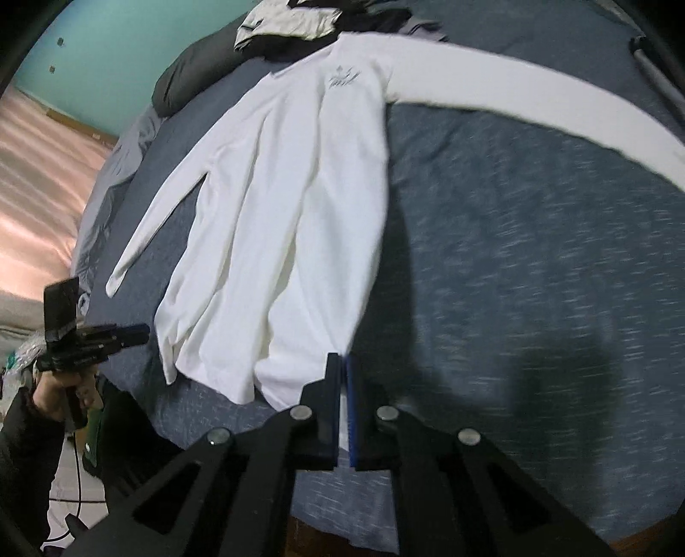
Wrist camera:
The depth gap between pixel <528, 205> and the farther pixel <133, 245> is 347 mm.
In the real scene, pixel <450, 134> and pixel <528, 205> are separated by 109 mm, point to point.
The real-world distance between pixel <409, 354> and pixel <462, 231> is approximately 96 mm.
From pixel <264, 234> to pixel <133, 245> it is 511 mm.
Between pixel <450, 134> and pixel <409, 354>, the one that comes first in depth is pixel <409, 354>.
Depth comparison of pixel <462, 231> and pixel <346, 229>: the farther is pixel <346, 229>.
